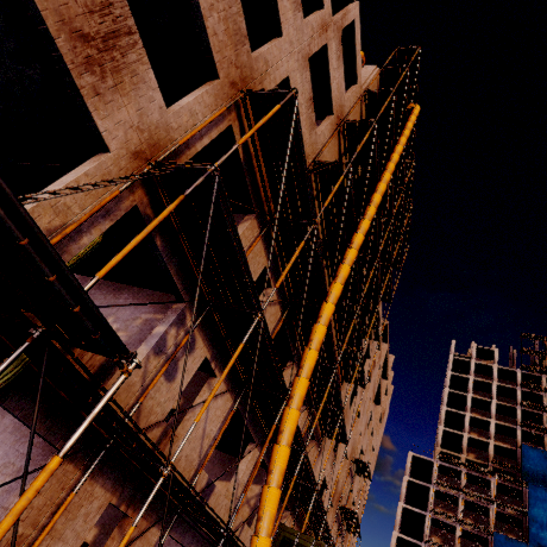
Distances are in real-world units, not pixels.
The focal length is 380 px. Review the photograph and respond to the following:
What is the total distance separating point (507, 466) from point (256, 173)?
69.9 m

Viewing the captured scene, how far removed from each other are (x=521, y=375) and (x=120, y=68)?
270 feet

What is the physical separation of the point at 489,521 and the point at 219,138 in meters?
64.8

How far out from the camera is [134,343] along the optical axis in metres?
9.53

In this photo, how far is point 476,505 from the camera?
52391 millimetres

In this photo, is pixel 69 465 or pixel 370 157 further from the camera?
pixel 370 157

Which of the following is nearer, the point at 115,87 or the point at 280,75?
the point at 115,87

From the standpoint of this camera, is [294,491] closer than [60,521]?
No

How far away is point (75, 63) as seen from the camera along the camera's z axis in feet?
20.5

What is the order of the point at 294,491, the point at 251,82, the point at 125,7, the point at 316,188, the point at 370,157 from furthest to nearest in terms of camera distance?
1. the point at 294,491
2. the point at 370,157
3. the point at 316,188
4. the point at 251,82
5. the point at 125,7

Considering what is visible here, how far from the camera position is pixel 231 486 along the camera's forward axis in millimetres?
13816

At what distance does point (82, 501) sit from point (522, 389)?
8111 centimetres

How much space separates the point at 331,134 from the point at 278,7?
641 cm

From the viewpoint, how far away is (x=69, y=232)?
6285 millimetres

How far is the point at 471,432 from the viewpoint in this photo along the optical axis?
227 feet

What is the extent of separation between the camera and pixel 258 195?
1218cm

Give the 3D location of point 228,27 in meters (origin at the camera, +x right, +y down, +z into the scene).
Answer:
(-1.11, -6.14, 9.63)

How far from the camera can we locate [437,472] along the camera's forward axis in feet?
190

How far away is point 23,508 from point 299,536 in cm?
941

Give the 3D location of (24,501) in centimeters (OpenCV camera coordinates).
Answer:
(-195, 178, 300)

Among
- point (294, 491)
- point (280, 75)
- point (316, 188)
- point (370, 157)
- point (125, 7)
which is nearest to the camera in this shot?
point (125, 7)

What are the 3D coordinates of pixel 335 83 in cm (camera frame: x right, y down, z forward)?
(278, -839, 1689)

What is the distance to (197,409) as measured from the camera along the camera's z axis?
10902mm
